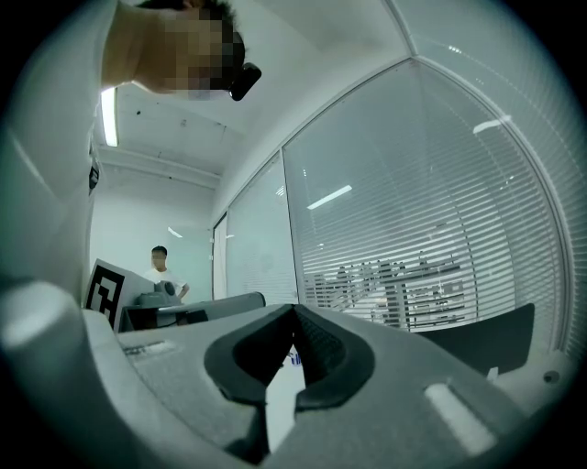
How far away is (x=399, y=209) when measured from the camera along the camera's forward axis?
0.451 m

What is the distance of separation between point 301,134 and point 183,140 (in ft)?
7.341

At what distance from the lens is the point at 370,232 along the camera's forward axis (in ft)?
1.721

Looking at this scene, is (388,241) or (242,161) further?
(242,161)

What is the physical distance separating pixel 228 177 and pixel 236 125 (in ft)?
2.730

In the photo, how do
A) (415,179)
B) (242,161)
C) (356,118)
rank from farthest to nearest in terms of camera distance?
(242,161) → (356,118) → (415,179)

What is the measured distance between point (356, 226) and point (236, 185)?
1631mm

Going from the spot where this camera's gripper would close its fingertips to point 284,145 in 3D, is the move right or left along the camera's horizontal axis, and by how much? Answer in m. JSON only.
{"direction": "left", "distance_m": 0.080}

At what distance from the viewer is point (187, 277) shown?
1889 millimetres

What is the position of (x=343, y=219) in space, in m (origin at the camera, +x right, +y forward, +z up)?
(0.221, 0.617, 0.067)

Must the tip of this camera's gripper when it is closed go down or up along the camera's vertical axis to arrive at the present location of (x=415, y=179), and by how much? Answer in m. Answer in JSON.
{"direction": "up", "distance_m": 0.262}

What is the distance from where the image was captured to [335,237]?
63.5 cm

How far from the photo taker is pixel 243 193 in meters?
1.500

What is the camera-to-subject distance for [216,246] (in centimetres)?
205.0

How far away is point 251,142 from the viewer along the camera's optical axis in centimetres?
157.6

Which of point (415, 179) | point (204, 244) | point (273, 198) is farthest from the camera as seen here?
point (204, 244)

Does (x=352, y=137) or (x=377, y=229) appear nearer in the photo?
(x=377, y=229)

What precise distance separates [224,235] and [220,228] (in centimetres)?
27.7

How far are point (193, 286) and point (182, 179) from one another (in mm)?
1963

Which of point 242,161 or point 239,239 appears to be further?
point 242,161

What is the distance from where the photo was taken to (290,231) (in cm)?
84.4

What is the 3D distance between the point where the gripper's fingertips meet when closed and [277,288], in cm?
83.0

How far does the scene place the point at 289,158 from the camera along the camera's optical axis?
97.7 cm

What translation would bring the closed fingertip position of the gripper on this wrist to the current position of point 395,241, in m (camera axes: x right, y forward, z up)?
(0.378, 0.343, 0.025)

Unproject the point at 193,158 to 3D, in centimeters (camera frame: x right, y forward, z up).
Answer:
(-187.3, 204.6, 140.6)

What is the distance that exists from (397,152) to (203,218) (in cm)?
281.7

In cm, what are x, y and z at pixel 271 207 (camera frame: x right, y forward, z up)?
(-17.9, 104.2, 20.2)
